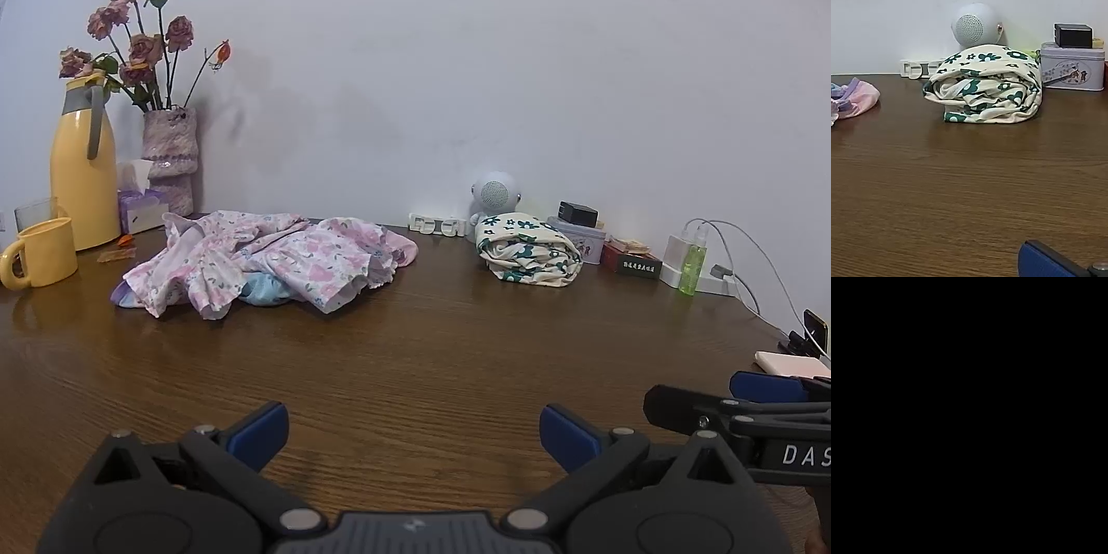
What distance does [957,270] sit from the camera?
23.2 centimetres

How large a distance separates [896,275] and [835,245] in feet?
0.183

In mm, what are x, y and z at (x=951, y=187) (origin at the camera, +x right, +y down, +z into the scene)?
(-15, 41, 330)

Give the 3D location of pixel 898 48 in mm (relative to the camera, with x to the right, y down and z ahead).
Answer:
(-132, -172, 725)

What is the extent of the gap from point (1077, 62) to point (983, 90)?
19.9 centimetres

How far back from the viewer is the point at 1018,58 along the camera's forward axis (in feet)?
1.718

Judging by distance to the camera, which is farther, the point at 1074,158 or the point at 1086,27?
the point at 1086,27

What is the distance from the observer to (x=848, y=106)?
19.95 inches

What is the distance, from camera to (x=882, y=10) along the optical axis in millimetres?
705

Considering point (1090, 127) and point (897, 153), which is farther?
point (1090, 127)

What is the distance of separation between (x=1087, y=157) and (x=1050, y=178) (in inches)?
2.36

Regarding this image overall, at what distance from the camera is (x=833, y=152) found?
15.79 inches

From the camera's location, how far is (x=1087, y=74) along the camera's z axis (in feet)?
1.926

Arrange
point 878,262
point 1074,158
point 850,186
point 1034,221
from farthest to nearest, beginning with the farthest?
point 1074,158 → point 850,186 → point 1034,221 → point 878,262

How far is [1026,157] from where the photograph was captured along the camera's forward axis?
0.381m

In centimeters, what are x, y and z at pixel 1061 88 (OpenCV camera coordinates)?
(14.6, -7.7, 60.0)

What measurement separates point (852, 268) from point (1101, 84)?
0.486 metres

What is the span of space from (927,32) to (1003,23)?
142mm

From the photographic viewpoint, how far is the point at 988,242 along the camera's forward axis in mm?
259

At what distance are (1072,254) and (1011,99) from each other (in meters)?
0.251

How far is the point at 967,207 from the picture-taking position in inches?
11.86

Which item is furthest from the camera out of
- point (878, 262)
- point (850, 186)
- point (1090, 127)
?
point (1090, 127)

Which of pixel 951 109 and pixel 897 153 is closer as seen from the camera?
pixel 897 153
